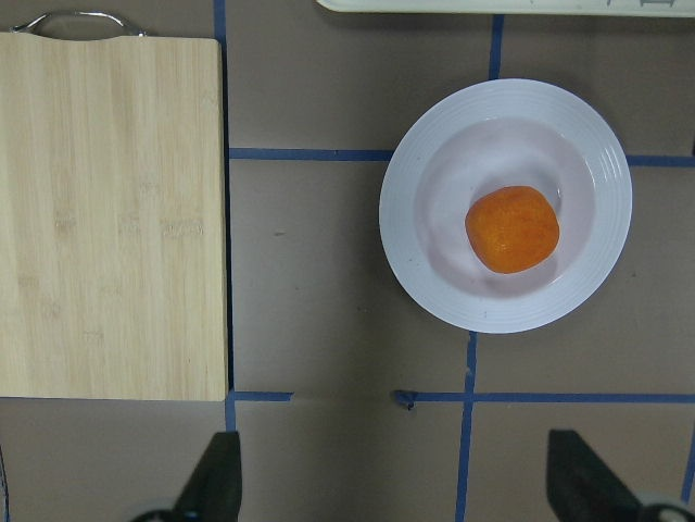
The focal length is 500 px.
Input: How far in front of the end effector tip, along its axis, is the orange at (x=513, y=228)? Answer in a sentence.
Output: Only counting the approach direction, the orange at (x=513, y=228) is forward of the fingertip plane by 260 millimetres.
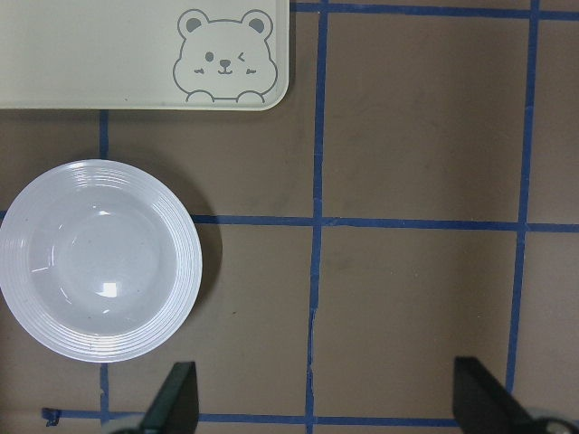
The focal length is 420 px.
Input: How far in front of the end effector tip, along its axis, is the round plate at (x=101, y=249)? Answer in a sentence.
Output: Only counting the approach direction, the round plate at (x=101, y=249) is forward of the fingertip plane by 324 millimetres.
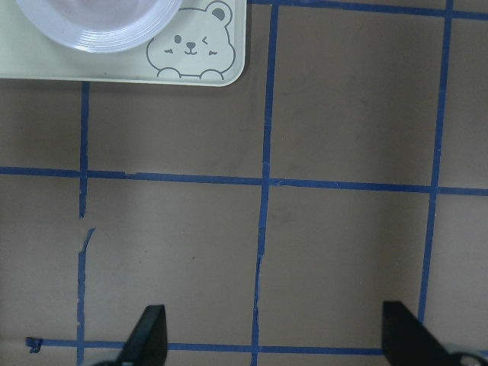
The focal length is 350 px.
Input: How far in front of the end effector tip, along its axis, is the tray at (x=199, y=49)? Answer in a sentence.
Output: Only counting the approach direction, the tray at (x=199, y=49) is forward of the fingertip plane by 332 millimetres.
